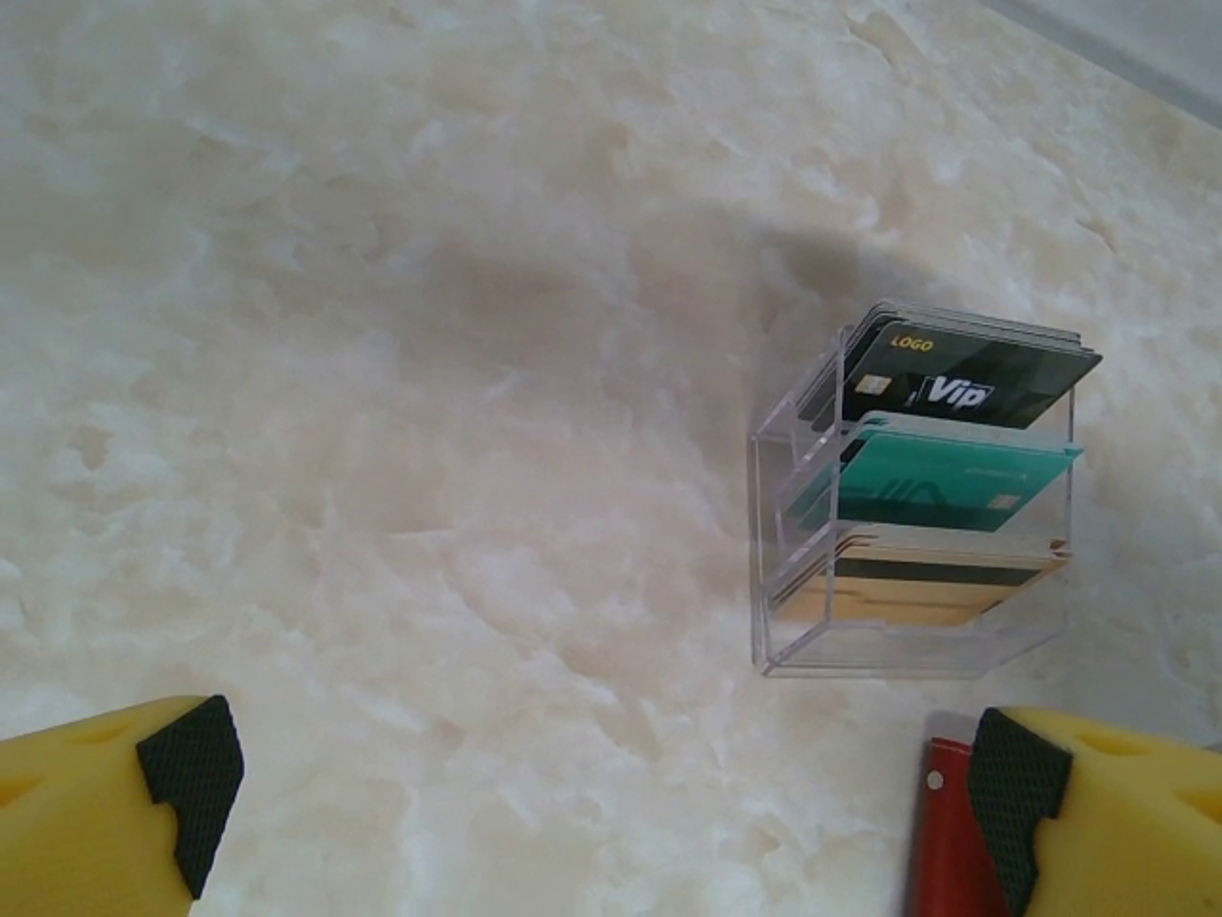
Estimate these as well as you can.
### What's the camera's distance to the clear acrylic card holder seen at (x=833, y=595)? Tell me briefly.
Roughly 0.266 m from the viewpoint.

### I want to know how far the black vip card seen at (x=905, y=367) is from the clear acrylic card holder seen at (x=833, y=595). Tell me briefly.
Best guess: 0.083 m.

